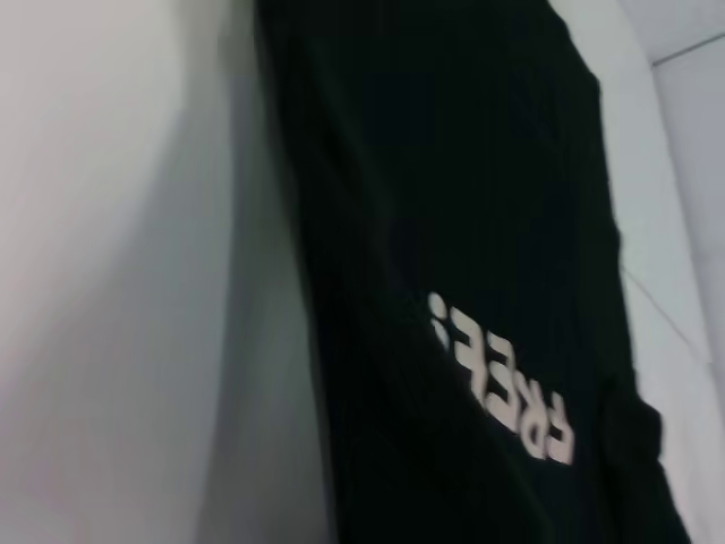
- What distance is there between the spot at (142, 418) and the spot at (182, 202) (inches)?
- 3.0 in
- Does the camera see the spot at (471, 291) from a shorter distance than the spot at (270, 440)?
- No
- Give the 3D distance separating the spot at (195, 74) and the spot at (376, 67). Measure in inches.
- 5.5 in
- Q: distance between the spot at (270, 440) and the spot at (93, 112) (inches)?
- 4.7 in
